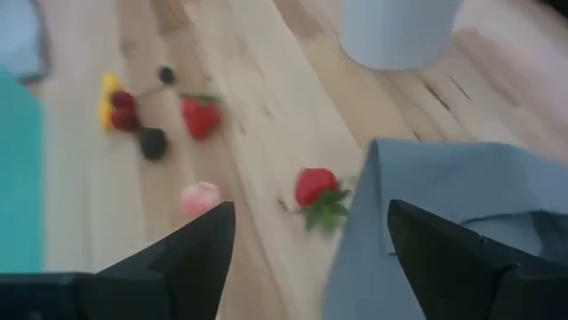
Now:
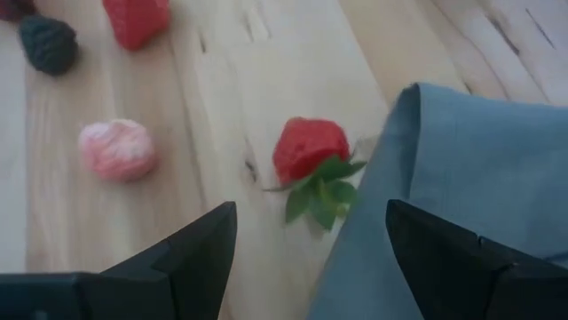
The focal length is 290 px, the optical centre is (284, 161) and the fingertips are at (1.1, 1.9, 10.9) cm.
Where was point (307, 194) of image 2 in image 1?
[316, 212]
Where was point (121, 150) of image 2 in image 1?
[205, 200]
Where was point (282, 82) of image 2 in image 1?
[294, 146]
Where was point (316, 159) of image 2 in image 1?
[317, 192]
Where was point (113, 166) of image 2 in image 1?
[202, 210]
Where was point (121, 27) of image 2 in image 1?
[193, 127]
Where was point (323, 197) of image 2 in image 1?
[326, 214]
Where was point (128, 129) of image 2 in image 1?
[208, 187]
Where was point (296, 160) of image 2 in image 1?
[306, 194]
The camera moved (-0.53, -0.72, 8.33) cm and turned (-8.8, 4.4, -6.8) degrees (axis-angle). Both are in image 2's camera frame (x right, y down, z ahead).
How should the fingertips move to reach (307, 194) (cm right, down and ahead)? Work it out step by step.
In image 1: (316, 212)
Lens distortion: small
Without the rotation = (316, 212) rotated by (8.8, -4.4, 6.8) degrees = (290, 169)
Parallax in y = 169 - 194 = -25 px
Pixels from centre = 169 - 161 = 8 px
Depth = (focal length × move down - pixels from centre × move ahead) / parallax = (290 × (-0.72) - 8 × 8.33) / (-25) = (-208.8 - 66.64) / (-25) = -275.44 / (-25) = 11.0 cm
Right of the camera = (x - centre x) × depth / focal length = (307 - 284) × 11.0 / 290 = 0.9 cm
Down from the camera = (y - centre y) × depth / focal length = (194 - 161) × 11.0 / 290 = 1.3 cm
Offset = (right, down, depth) - fingertips = (0.9, 1.3, 11.0) - (1.1, 1.9, 10.9) = (-0.2, -0.6, 0.1) cm
Would closing now pinch that exact spot? yes
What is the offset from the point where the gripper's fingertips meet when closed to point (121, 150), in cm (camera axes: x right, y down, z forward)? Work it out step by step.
In image 1: (205, 200)
Lens distortion: small
Without the rotation = (205, 200) rotated by (8.8, -4.4, 6.8) degrees = (180, 145)
Parallax in x = 180 - 121 = 59 px
Pixels from centre = 180 - 284 = -104 px
Depth = (focal length × move right - pixels from centre × move ahead) / parallax = (290 × (-0.53) - (-104) × 8.33) / 59 = (-153.7 - (-866.32)) / 59 = 712.62 / 59 = 12.1 cm
Right of the camera = (x - centre x) × depth / focal length = (121 - 284) × 12.1 / 290 = -6.8 cm
Down from the camera = (y - centre y) × depth / focal length = (150 - 161) × 12.1 / 290 = -0.5 cm
Offset = (right, down, depth) - fingertips = (-6.8, -0.5, 12.1) - (1.1, 1.9, 10.9) = (-7.9, -2.4, 1.2) cm
Would closing now pinch that exact spot? no
